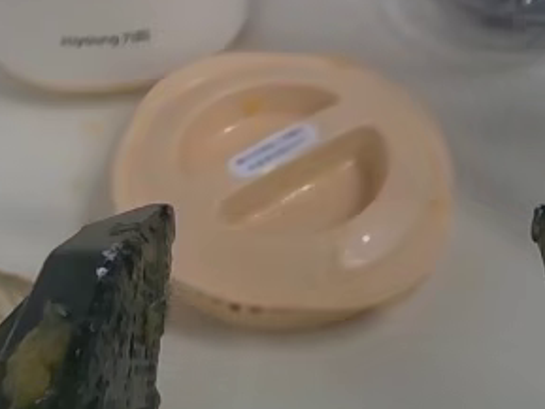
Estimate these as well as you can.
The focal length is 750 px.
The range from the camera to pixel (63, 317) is 7 cm.
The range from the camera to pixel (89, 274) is 7 cm.
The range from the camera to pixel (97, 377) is 7 cm.
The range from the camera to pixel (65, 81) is 32 cm.
